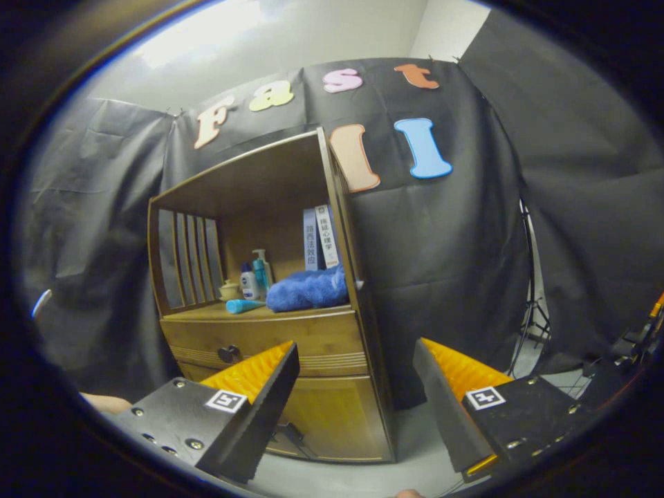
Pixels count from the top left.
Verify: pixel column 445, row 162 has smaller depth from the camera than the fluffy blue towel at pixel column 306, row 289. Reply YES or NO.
NO
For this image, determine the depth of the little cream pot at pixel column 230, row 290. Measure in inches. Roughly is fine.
It's 28 inches away.
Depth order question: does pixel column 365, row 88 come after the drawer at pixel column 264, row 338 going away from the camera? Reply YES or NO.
YES
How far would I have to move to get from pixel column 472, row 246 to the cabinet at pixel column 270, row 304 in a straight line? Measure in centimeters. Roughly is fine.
About 67 centimeters, straight-line.
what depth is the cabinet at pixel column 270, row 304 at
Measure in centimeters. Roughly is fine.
Estimated at 40 centimeters.
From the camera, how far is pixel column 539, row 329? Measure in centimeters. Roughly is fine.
Around 67 centimeters.
